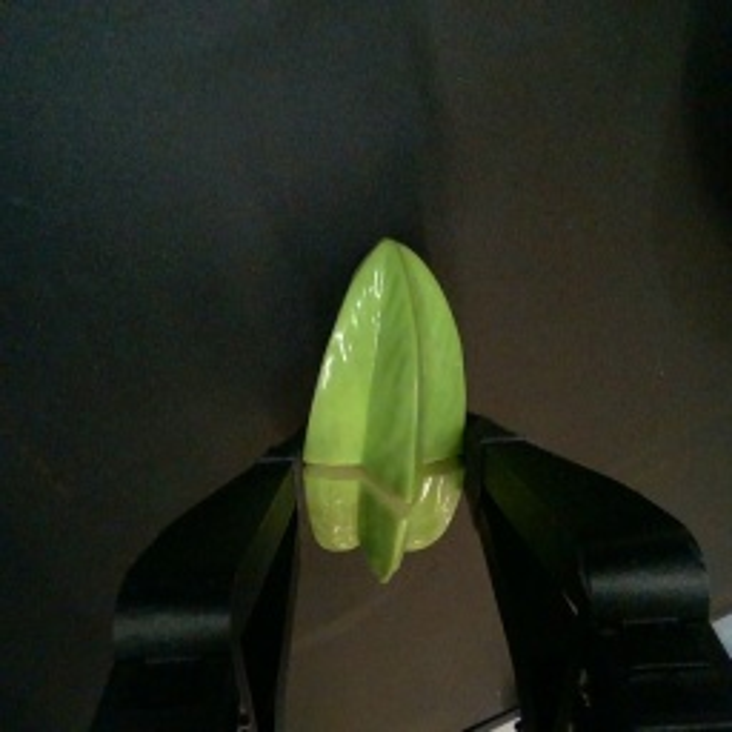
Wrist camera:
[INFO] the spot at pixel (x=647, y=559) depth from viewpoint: 7.3 centimeters.
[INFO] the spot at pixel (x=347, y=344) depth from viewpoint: 11.8 centimeters.
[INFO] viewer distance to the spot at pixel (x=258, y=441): 15.8 centimeters.
